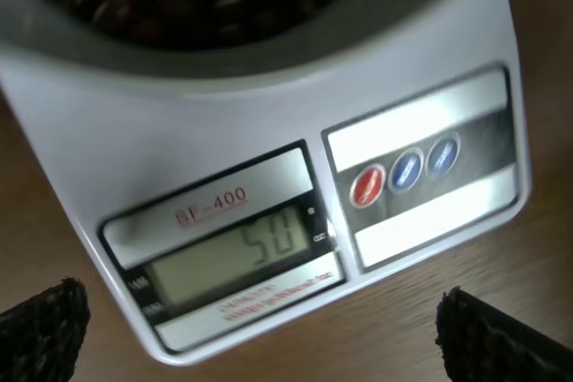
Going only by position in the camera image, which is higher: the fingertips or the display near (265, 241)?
the display near (265, 241)
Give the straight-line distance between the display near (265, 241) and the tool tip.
0.031 m
